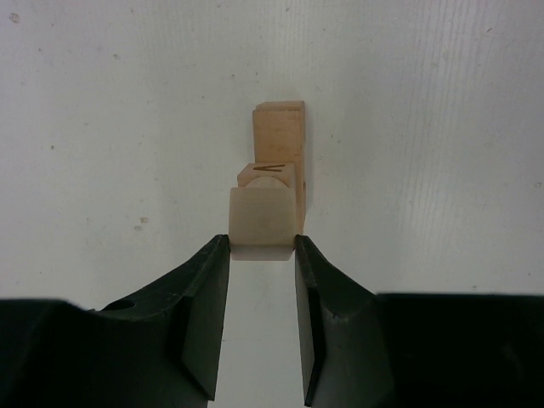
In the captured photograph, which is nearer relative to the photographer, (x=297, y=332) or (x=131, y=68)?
(x=131, y=68)

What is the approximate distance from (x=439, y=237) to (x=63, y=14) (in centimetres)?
32.5

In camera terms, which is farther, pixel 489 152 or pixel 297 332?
pixel 297 332

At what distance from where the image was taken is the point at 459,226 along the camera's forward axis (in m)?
0.25

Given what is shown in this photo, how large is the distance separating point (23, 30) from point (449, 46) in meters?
0.30

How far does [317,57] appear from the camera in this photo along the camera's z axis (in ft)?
0.73

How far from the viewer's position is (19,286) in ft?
1.14

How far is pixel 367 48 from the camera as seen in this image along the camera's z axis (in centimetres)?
21.6

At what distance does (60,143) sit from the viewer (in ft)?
0.90

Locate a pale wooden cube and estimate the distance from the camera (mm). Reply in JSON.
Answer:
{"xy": [264, 224], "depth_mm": 150}

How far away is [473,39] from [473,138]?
2.48 inches

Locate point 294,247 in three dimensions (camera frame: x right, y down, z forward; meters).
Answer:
(0.008, 0.018, 0.150)

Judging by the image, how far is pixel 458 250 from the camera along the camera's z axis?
25.8 centimetres

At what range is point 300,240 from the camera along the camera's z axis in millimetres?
140

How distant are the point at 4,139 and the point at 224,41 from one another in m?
0.21

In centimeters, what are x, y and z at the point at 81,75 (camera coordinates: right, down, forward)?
(-15.0, -10.1, 25.0)

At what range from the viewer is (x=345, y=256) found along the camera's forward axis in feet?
0.90

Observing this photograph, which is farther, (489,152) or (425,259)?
(425,259)

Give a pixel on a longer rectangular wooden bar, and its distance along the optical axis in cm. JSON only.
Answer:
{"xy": [280, 137], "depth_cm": 20.3}
